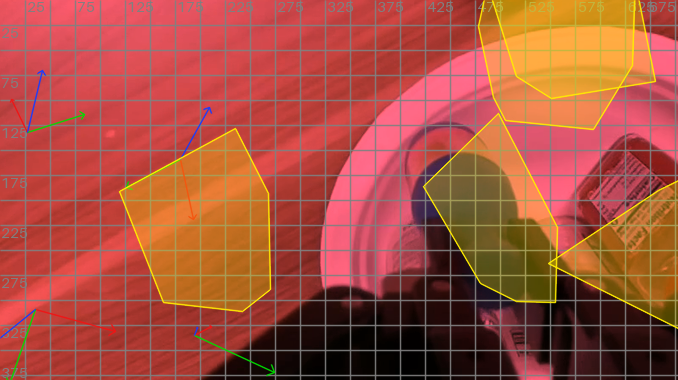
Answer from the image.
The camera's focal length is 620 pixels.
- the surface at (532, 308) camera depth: 0.145 m
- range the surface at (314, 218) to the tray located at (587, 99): 0.137 m
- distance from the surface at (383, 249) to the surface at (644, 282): 0.120 m
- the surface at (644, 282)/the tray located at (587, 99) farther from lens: the tray located at (587, 99)
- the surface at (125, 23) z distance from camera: 0.276 m
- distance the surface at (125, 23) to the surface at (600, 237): 0.223 m
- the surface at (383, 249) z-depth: 0.298 m
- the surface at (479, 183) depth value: 0.182 m
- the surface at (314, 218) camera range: 0.305 m
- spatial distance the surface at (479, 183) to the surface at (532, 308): 0.048 m
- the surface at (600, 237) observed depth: 0.255 m
